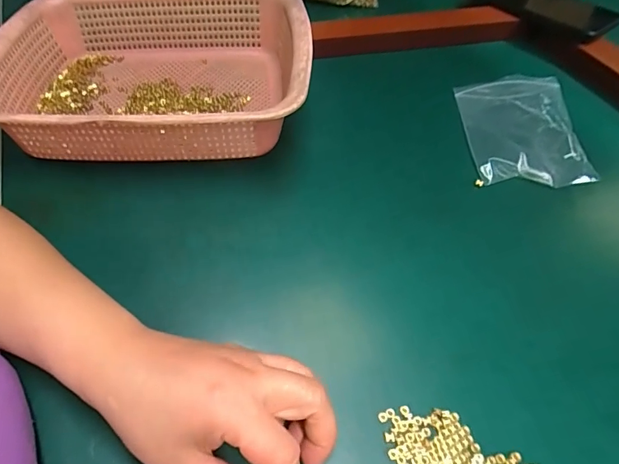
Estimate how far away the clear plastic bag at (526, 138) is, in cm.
41.3
